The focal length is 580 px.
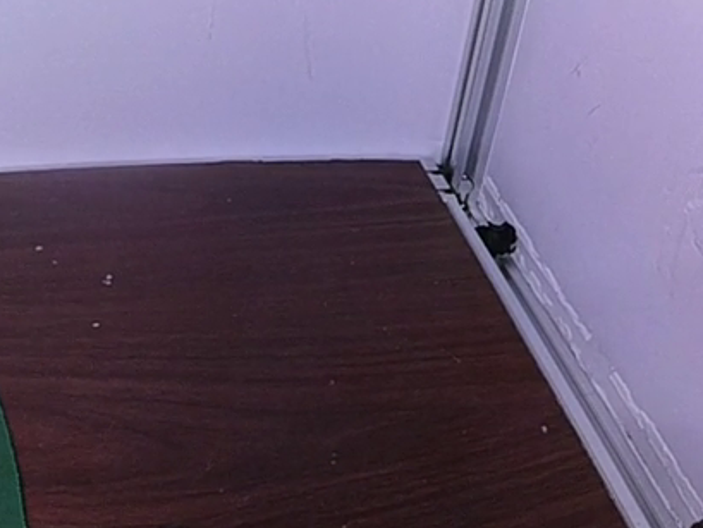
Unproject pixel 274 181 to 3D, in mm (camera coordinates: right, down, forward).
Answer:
(-55, -57, 405)

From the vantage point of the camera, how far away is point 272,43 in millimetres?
402

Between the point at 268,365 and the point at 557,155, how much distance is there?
228 millimetres

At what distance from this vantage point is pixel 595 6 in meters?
0.31

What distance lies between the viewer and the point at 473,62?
42.7 centimetres

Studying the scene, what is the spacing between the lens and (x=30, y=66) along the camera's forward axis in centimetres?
36.8

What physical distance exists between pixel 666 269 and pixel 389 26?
265mm

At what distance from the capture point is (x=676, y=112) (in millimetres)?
250

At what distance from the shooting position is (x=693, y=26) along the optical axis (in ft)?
0.76

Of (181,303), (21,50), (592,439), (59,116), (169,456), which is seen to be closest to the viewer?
(169,456)

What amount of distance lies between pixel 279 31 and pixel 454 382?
27.5 cm

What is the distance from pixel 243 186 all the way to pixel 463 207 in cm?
16.7

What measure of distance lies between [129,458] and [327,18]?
31.8 centimetres

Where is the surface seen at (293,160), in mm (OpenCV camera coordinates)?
(-45, -77, 435)

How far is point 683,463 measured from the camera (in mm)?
250

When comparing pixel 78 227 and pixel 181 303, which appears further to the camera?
pixel 78 227

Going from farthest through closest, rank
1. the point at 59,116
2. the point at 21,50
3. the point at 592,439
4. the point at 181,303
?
the point at 59,116 > the point at 21,50 > the point at 181,303 > the point at 592,439

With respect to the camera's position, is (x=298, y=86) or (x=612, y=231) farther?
(x=298, y=86)

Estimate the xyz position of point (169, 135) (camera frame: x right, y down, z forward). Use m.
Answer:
(-0.141, -0.097, 0.427)

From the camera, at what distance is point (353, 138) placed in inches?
18.13

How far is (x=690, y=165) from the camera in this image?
9.63 inches

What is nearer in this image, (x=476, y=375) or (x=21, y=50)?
(x=476, y=375)

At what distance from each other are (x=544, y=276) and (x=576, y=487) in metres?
0.17
